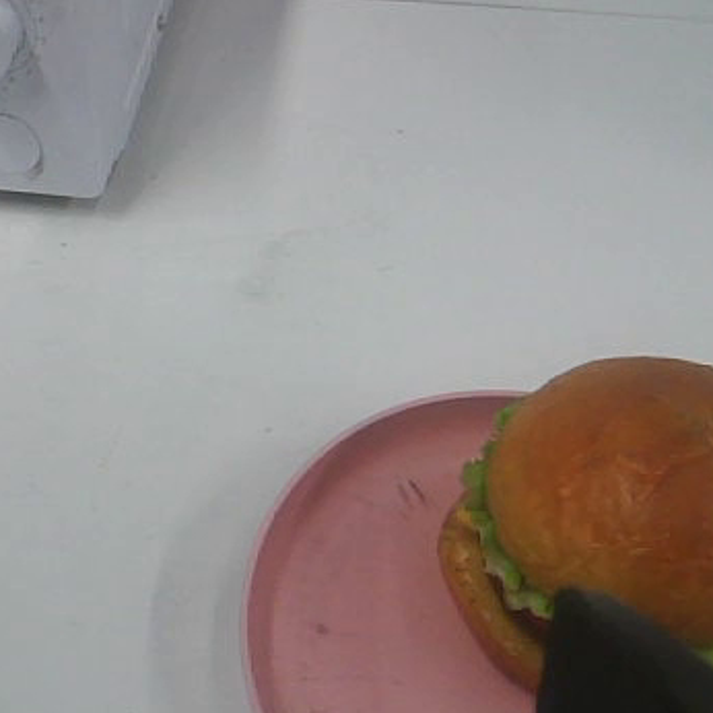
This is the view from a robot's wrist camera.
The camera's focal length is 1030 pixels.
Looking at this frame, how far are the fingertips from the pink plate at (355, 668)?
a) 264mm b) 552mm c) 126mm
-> a) 264mm
